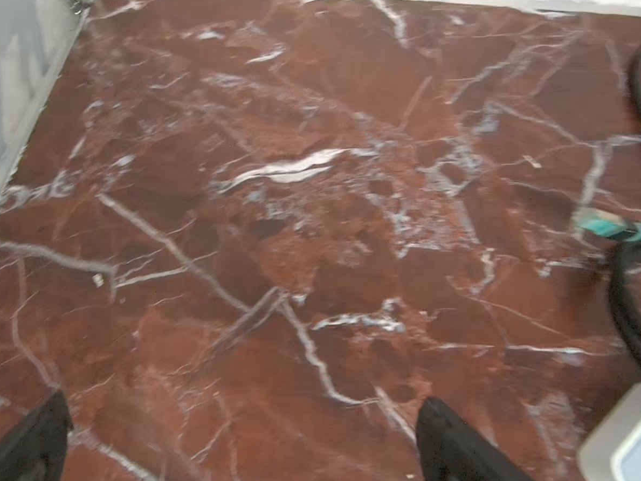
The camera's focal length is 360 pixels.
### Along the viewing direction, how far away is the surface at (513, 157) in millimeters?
306 millimetres

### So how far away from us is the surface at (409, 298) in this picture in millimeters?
257 millimetres

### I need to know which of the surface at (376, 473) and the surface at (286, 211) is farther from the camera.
the surface at (286, 211)

